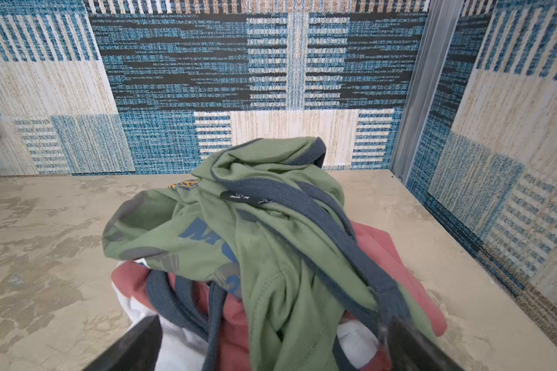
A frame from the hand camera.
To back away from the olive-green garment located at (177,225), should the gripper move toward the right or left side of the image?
right
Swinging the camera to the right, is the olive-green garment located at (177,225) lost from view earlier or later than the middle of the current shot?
earlier
